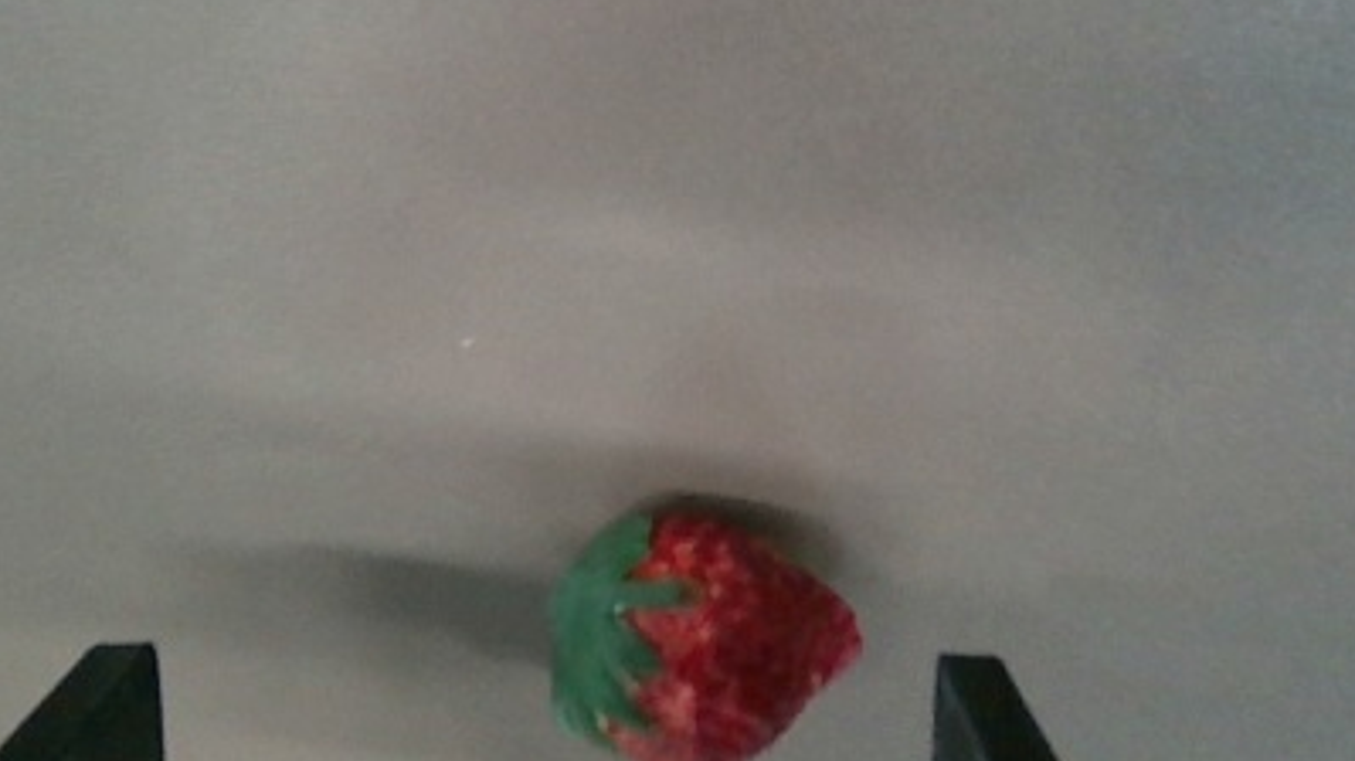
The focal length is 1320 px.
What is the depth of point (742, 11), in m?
0.152
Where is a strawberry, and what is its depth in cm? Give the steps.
Position in the image: (694, 640)
Endpoints: (571, 567), (786, 721)
Apparent span = sqrt((786 - 571)**2 + (721 - 567)**2) = 264 px
Real span ~ 3.1 cm
Depth = focal length * real span / apparent span = 1320 * 3.1 / 264 = 15.5 cm
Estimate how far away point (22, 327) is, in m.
0.166
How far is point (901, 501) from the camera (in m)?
0.169
